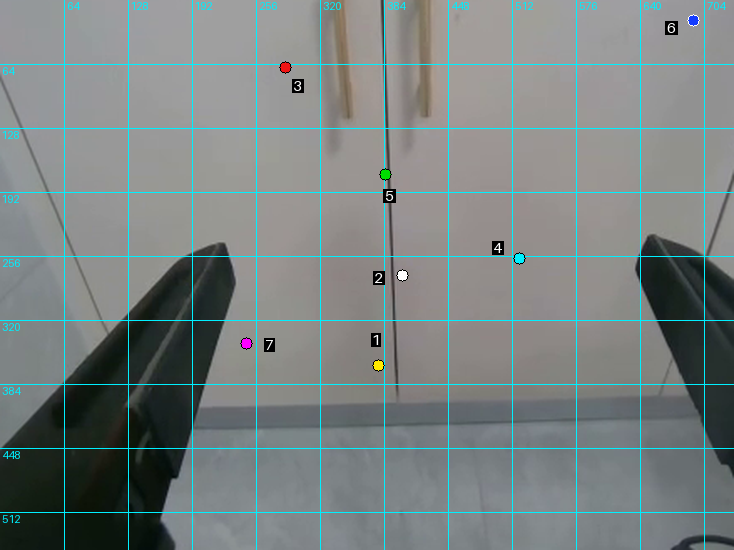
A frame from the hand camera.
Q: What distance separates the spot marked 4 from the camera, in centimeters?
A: 64.9
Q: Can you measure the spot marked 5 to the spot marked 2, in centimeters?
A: 13.6
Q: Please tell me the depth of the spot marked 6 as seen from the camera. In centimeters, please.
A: 48.8
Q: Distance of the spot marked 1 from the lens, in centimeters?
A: 76.2
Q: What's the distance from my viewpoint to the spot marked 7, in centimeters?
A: 74.1
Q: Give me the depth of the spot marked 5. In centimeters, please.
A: 59.2
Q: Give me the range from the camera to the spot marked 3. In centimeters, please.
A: 53.0
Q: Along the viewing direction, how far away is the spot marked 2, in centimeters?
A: 67.0
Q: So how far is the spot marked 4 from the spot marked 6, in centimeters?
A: 29.7
